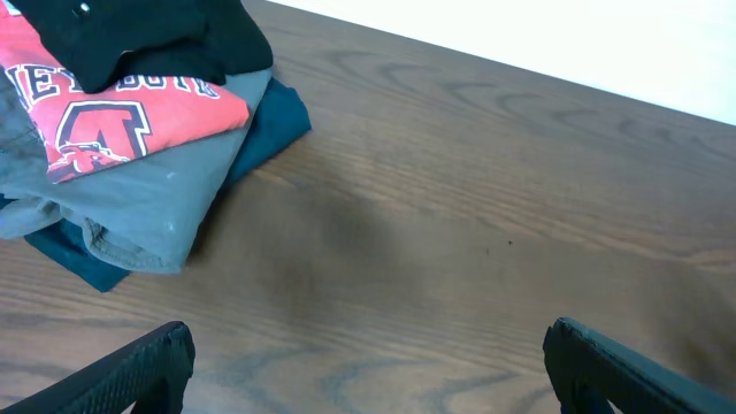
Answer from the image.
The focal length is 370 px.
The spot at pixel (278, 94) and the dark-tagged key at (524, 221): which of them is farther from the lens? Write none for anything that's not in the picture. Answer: none
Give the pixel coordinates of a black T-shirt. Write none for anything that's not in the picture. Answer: (151, 33)
